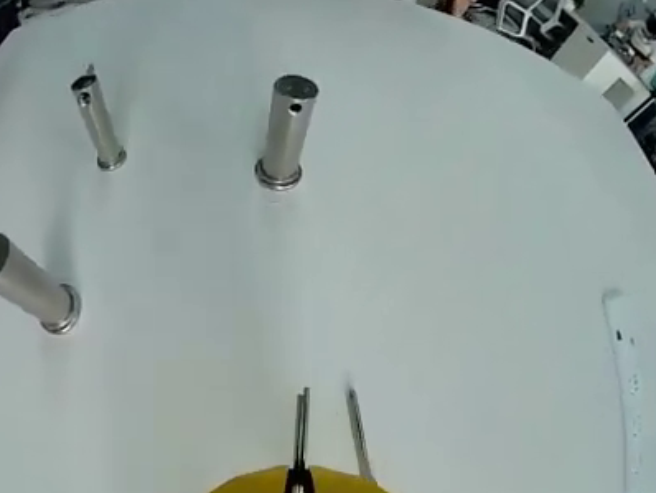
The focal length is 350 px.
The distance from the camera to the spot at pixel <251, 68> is 24 cm.
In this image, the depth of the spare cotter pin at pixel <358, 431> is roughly 15 cm.
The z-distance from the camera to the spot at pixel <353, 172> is 22 cm.
